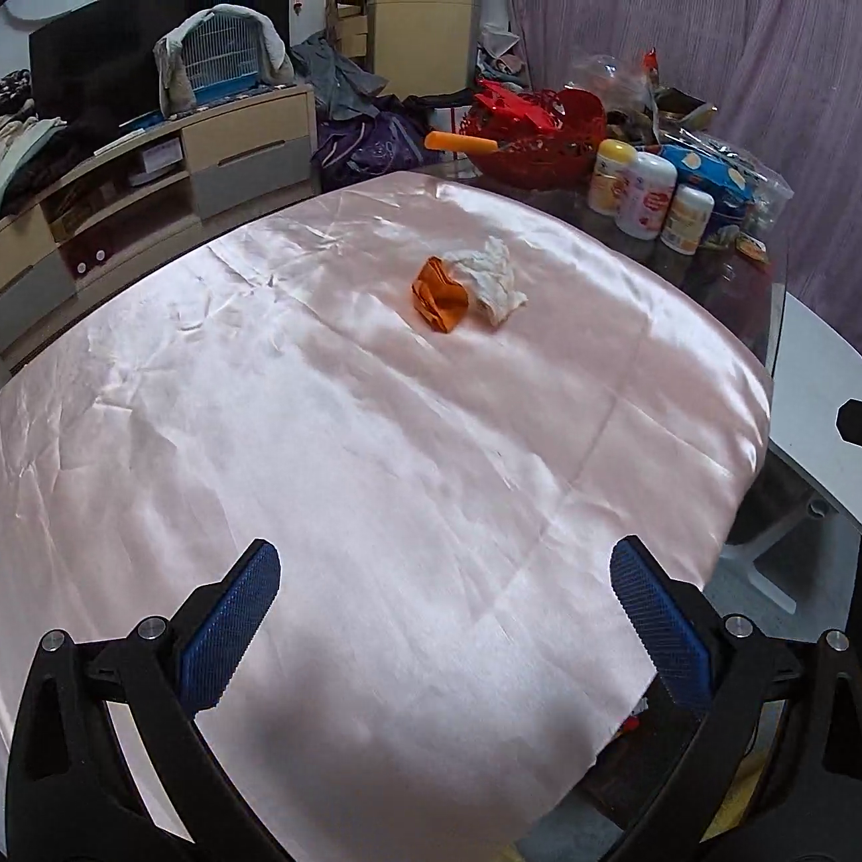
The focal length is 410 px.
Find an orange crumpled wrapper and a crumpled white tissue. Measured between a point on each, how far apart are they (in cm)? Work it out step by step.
Orange crumpled wrapper: pixel (439, 300), depth ≈ 27.7 cm
Crumpled white tissue: pixel (491, 282), depth ≈ 26.6 cm
Gap in the image plane ≈ 3.7 cm
Depth gap = 27.7 − 26.6 = 1.1 cm
Total distance = √(gap in the image plane² + depth gap²) = √(3.7² + 1.1²) = 3.9 cm
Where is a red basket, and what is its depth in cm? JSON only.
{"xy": [532, 140], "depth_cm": 38.3}
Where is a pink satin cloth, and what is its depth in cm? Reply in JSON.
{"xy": [380, 431], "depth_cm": 22.7}
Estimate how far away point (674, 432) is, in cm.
23.8
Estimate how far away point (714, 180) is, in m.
0.351
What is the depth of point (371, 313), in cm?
28.9
